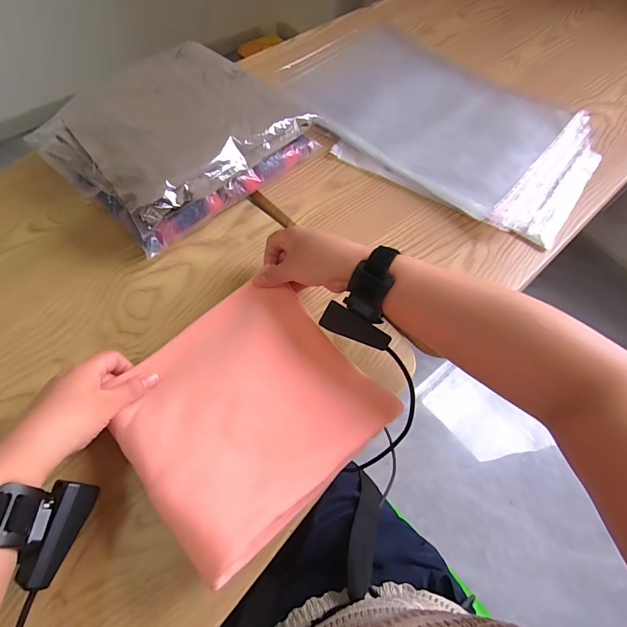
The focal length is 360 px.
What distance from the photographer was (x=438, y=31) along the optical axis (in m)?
0.731

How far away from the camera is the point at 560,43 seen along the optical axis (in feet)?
2.363

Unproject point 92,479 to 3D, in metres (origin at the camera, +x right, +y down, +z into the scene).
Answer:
(-0.201, 0.151, 0.326)

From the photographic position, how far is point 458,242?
47.6 centimetres

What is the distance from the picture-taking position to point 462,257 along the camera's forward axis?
1.527 ft

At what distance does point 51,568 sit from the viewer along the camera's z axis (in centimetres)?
25.8

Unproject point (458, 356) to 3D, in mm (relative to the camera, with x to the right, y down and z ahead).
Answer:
(126, 37, 319)

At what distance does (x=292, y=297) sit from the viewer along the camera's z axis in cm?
39.9

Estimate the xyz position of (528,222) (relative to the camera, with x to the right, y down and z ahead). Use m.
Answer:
(0.276, -0.117, 0.473)

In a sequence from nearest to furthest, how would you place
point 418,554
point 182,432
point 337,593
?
point 182,432
point 337,593
point 418,554

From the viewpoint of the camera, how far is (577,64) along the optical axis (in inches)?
27.08

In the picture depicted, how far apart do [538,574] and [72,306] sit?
3.956ft

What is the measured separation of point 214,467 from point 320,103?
20.39 inches

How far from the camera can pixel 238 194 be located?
0.468 metres

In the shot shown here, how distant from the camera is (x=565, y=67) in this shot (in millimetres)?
681

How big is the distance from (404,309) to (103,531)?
0.328 meters

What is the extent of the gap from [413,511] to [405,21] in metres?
1.159

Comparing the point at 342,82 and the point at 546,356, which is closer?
the point at 546,356

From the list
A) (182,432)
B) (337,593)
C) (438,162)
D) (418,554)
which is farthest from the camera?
(438,162)

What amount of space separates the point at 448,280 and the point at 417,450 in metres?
0.888

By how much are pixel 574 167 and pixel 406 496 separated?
87.3 centimetres

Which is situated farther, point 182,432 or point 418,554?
point 418,554
